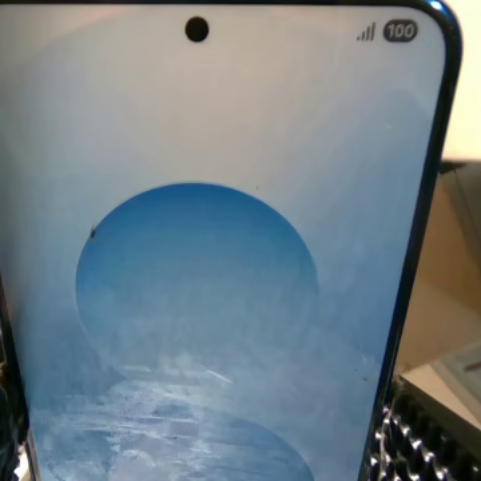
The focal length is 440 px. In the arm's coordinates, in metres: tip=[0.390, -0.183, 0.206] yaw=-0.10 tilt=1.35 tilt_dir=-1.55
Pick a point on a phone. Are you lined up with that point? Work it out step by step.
Phone: pixel (203, 139)
Spot straight below the gripper: (198, 394)
Gap right in the picture: about 0.026 m
Gap up in the picture: about 0.015 m
Picture right, in the arm's axes = (cos(yaw), sin(yaw)) = (cos(-0.10), sin(-0.10)) = (0.995, -0.100)
Picture up, in the arm's axes = (-sin(yaw), cos(yaw)) = (0.100, 0.995)
Move = gap right * picture right + gap up * picture up = 0.026 * (0.995, -0.100) + 0.015 * (0.100, 0.995) = (0.027, 0.012) m
New position = tip + move = (0.390, -0.183) + (0.027, 0.012) = (0.417, -0.171) m
Length of the move = sqrt(0.027^2 + 0.012^2) = 0.030 m
Lined up (within 0.02 m)? 0.030 >= 0.02, so no
